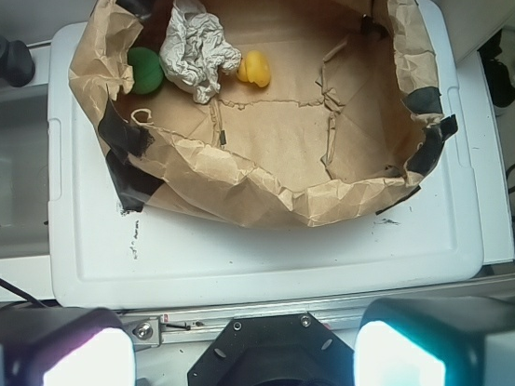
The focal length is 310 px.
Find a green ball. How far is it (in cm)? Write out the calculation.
Pixel: (143, 71)
Endpoints: (144, 46), (148, 93)
Apparent size = √((148 − 144)² + (93 − 46)²) = 47 px
Real size ≈ 4.2 cm
Distance from the camera = focal length × real size / apparent size = 310 × 4.2 / 47 = 27.7 cm
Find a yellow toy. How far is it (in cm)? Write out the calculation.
Pixel: (253, 69)
Endpoints: (251, 84), (261, 52)
Apparent size = √((261 − 251)² + (84 − 52)²) = 34 px
Real size ≈ 3.1 cm
Distance from the camera = focal length × real size / apparent size = 310 × 3.1 / 34 = 28.3 cm
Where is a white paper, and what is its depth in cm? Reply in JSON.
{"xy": [193, 47], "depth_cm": 27.0}
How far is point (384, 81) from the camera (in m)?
0.279
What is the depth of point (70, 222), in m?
0.296
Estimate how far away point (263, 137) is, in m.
0.295
